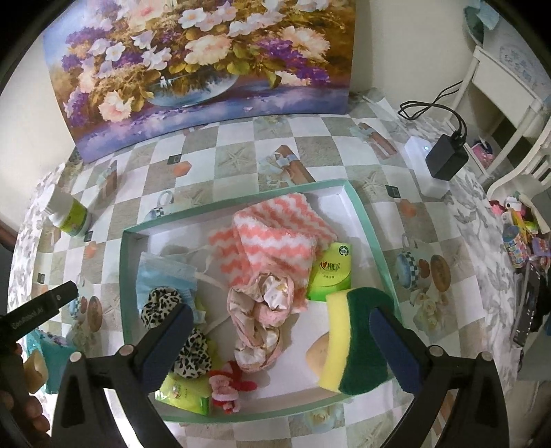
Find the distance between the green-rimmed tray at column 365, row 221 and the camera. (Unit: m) 0.225 metres.
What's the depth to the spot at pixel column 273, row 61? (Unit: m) 0.252 metres.
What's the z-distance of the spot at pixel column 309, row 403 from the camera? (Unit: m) 0.163 metres.
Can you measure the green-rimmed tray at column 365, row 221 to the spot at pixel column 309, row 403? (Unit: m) 0.205 metres.
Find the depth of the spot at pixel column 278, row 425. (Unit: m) 0.165 metres.
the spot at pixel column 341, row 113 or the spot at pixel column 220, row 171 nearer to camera The spot at pixel column 220, row 171.
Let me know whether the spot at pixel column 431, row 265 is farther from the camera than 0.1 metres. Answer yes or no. Yes.
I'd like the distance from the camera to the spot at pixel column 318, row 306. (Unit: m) 0.214 metres.
